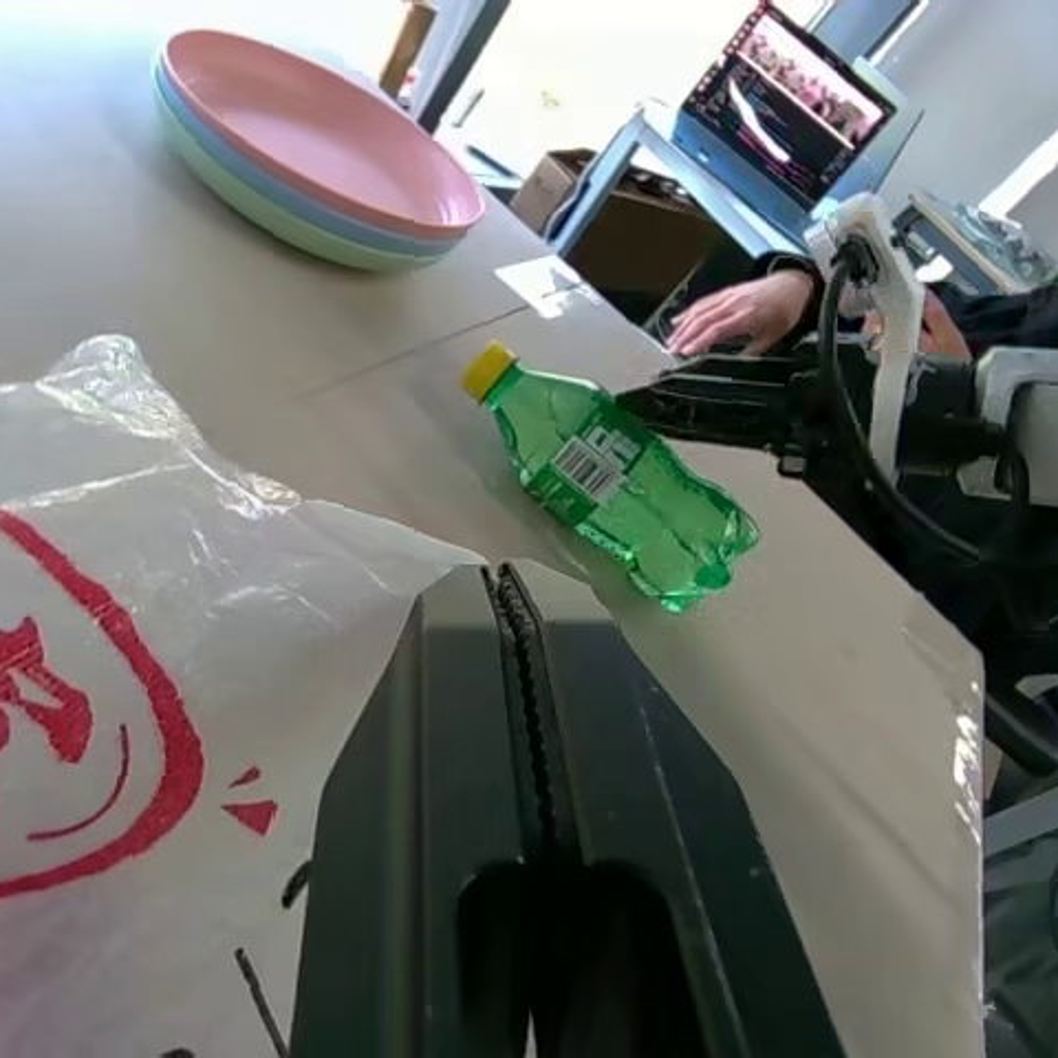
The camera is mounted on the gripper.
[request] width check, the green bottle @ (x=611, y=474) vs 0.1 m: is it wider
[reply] Nope.
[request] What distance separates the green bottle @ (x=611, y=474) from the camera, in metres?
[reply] ~0.40 m.
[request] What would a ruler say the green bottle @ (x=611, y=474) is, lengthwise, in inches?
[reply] ~6 in.
